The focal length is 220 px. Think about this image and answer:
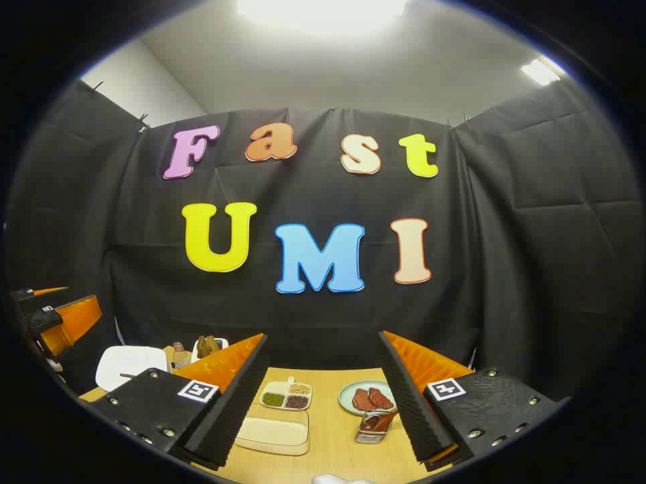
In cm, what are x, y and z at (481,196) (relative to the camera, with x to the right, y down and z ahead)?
(76.2, -25.3, 81.5)

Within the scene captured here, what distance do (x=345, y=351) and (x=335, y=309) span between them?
0.701ft

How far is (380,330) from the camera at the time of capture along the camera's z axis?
791 mm

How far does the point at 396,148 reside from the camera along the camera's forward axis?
915 mm

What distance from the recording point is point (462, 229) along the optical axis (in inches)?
33.76

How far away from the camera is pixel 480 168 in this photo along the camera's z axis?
80.9 centimetres

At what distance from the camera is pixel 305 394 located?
1.674 feet

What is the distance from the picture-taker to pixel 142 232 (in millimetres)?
753

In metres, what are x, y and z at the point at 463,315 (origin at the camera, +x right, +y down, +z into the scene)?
(0.615, 0.362, 0.749)

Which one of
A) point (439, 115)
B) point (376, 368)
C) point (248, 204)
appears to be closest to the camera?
point (376, 368)

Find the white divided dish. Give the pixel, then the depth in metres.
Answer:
(286, 388), 0.542 metres

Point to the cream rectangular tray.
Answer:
[272, 433]

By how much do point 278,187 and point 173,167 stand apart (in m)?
0.568

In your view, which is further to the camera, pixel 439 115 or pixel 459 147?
pixel 439 115

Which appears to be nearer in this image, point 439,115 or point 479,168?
point 479,168

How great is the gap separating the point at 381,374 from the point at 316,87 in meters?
2.471

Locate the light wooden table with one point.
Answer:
(335, 430)

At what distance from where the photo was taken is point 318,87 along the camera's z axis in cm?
158.9

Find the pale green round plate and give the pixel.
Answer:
[348, 390]

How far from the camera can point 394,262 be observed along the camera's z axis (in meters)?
0.834

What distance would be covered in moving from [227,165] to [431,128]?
1.113 meters

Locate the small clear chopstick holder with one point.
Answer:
[370,433]
